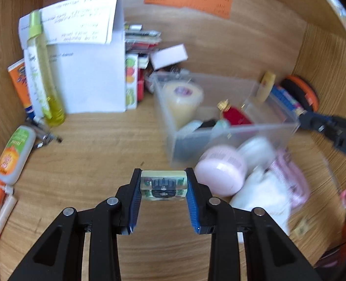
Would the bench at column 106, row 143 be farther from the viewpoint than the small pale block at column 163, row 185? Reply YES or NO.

YES

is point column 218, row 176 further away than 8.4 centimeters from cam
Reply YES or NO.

YES

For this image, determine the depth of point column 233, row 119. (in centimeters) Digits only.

26.8

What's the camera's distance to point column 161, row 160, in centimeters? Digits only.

21.2

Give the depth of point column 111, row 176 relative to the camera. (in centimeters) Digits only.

18.1

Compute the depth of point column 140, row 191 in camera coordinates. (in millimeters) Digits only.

100

